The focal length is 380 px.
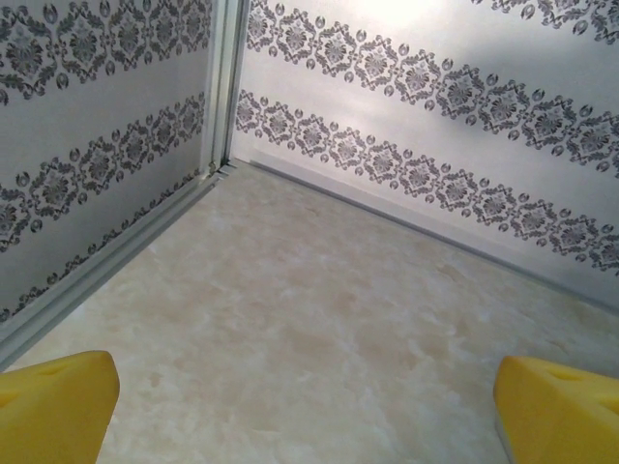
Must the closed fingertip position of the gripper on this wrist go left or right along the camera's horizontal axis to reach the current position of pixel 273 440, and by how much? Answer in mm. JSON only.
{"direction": "left", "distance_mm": 26}

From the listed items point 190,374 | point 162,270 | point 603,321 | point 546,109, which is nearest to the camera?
point 190,374

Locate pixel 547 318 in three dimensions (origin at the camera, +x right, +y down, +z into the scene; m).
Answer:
(0.333, 0.113, 0.512)

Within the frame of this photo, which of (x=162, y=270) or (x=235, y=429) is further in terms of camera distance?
(x=162, y=270)

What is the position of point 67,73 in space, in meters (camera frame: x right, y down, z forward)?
(-0.218, -0.149, 0.348)

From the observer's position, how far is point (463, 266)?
558 millimetres

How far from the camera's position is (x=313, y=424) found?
0.334m

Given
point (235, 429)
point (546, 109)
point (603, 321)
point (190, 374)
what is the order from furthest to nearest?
1. point (603, 321)
2. point (546, 109)
3. point (190, 374)
4. point (235, 429)

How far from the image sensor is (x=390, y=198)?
2.040 feet

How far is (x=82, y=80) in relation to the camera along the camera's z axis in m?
0.366

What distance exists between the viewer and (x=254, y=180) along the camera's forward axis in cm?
61.0

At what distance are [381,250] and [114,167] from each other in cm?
36.6

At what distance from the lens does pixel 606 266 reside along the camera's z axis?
562 millimetres

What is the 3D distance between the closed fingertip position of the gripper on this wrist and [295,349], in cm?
30.7

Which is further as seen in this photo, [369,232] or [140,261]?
[369,232]

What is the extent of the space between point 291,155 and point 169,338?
377mm

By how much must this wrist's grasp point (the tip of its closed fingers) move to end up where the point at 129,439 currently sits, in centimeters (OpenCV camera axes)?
(-13.6, 12.5, 20.0)

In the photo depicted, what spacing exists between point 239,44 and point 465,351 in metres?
0.518

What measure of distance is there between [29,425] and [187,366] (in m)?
0.302

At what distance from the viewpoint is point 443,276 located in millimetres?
530

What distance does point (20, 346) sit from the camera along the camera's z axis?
0.346m

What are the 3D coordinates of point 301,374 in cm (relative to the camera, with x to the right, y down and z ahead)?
(-0.2, 13.6, 36.9)

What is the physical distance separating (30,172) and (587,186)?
66.6 cm

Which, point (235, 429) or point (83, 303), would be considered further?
point (83, 303)

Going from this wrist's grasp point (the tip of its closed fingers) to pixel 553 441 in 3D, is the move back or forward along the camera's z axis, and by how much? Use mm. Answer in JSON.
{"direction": "back", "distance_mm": 19}

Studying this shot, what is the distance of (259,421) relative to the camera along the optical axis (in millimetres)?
326

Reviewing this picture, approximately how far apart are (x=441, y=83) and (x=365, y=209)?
225 millimetres
